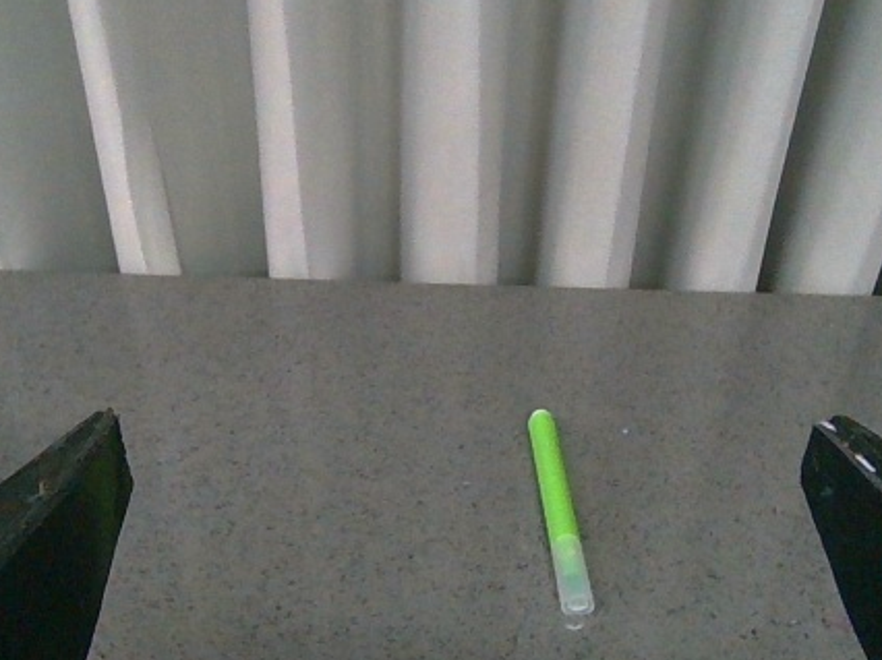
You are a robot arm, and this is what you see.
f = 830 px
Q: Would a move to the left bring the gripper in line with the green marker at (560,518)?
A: No
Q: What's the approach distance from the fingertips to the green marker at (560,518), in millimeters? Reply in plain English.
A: The remaining forward travel before the fingers are even with the green marker at (560,518) is 222 millimeters.
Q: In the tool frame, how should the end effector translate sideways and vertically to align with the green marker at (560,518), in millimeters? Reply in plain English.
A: Aligning the claw with the green marker at (560,518) in the gripper's frame takes 81 millimeters right and 260 millimeters down.
